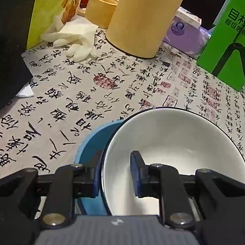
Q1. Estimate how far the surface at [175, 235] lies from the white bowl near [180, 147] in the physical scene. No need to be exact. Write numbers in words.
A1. thirteen centimetres

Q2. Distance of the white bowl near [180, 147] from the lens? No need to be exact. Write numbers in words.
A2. eighteen centimetres

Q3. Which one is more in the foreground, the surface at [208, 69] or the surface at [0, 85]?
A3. the surface at [0, 85]

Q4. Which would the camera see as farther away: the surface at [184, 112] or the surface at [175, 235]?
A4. the surface at [184, 112]

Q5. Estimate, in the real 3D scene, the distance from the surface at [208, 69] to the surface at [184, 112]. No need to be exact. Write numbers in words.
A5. fifty-five centimetres

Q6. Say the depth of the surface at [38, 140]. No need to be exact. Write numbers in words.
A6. twenty-five centimetres

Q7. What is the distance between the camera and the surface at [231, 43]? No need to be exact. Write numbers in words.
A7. fifty-seven centimetres

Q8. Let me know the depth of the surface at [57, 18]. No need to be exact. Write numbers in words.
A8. forty centimetres

